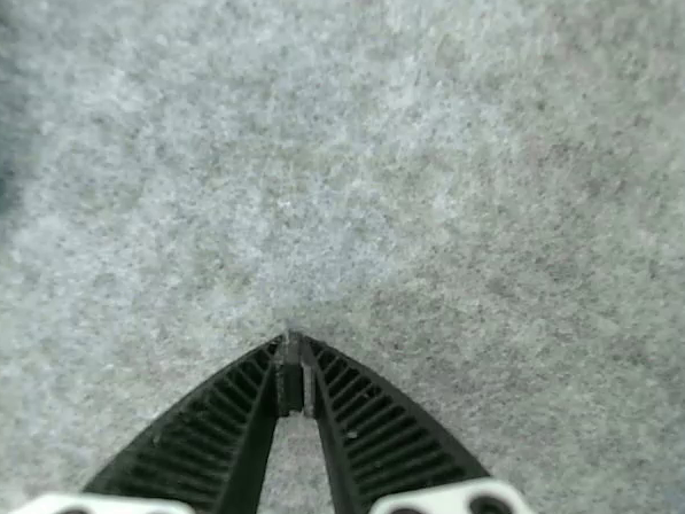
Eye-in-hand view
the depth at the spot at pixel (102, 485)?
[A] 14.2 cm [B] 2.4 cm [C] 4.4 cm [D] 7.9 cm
[D] 7.9 cm
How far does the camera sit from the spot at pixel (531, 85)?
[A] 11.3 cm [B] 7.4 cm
[A] 11.3 cm
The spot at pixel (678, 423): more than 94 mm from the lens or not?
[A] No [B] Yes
[B] Yes
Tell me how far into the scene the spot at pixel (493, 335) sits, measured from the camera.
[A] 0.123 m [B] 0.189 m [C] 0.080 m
[A] 0.123 m
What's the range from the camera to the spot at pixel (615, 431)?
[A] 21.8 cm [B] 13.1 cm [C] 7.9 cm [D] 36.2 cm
[B] 13.1 cm
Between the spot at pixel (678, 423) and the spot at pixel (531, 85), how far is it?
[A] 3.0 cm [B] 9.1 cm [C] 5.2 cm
[B] 9.1 cm
